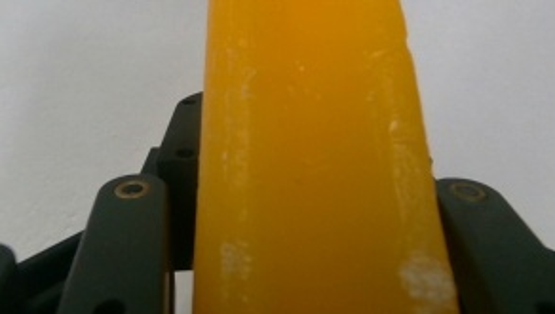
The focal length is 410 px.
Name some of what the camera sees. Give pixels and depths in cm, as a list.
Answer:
- orange block [316,145]: 7.4 cm

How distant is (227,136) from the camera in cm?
7.3

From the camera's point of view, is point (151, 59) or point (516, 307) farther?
point (151, 59)

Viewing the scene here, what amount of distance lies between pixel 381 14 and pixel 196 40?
96mm

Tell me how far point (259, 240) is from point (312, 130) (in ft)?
0.07

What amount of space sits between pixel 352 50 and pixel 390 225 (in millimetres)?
34

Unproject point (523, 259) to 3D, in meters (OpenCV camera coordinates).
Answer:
(0.037, 0.015, 0.065)

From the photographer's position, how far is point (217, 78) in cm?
7.7

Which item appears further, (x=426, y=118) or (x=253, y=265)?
(x=426, y=118)

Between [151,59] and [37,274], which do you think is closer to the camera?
[37,274]

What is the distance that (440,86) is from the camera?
0.17 meters

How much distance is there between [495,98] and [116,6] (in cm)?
15.8

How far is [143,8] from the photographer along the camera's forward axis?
0.16 metres

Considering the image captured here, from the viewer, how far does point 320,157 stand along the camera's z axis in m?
0.07

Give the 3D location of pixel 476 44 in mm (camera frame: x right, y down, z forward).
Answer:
(81, -46, 173)

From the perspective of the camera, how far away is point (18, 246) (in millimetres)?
149

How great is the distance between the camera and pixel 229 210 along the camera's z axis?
6.8cm

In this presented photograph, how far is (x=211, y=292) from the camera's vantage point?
0.208 feet
